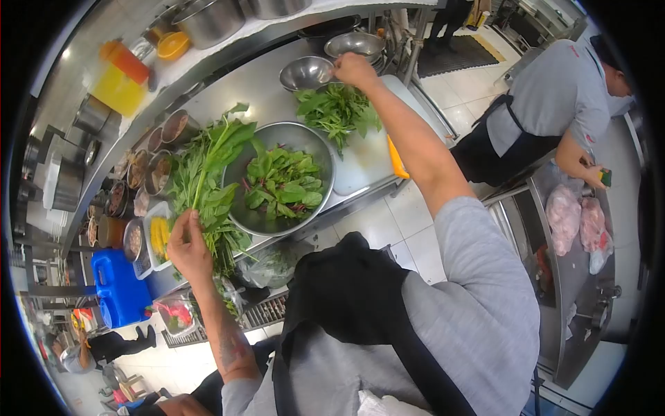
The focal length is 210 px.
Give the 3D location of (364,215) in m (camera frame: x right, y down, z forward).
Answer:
(0.232, 0.001, 1.503)

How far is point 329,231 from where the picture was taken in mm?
1475

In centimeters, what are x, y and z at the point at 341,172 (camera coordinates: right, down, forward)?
(2.8, -12.2, 60.0)

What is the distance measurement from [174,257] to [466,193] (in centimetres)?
47.5

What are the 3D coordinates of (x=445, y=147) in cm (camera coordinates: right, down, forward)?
(18.4, -10.9, 29.5)

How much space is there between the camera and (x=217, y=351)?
1.031ft

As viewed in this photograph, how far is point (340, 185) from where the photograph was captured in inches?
23.18

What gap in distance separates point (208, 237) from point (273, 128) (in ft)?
1.24

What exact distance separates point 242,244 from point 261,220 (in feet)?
0.32

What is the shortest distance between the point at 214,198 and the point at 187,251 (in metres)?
0.11

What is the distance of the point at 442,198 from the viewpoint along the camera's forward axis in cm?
27.6

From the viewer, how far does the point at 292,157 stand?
594mm

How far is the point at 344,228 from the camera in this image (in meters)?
1.50

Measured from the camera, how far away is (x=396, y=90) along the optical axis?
664mm

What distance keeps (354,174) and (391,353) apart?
483 millimetres

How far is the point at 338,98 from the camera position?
1.733 ft

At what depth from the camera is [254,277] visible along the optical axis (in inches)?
38.85
